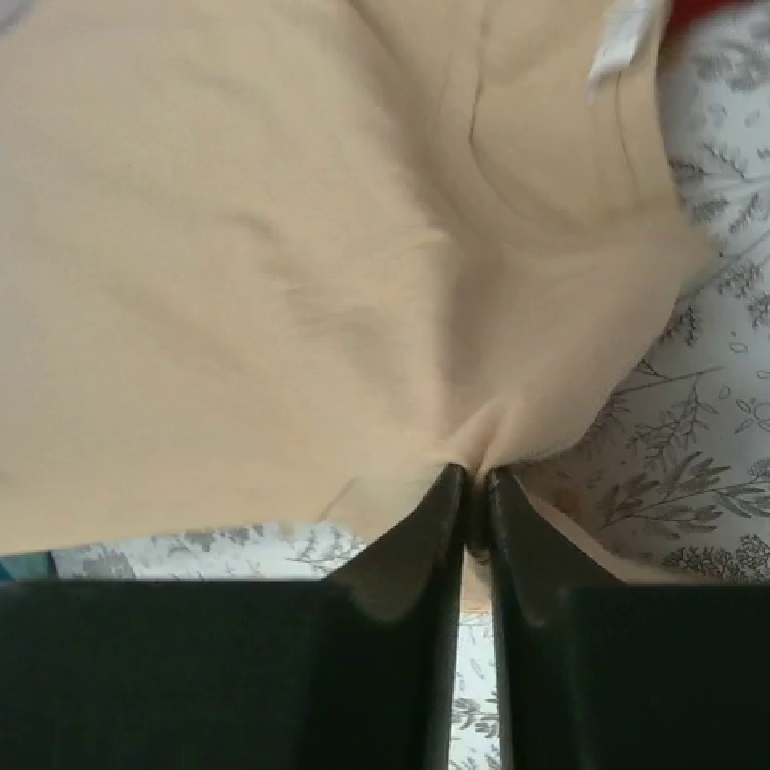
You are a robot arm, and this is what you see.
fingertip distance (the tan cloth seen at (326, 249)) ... 17.2cm
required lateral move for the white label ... right
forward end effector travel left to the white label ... 18.2cm
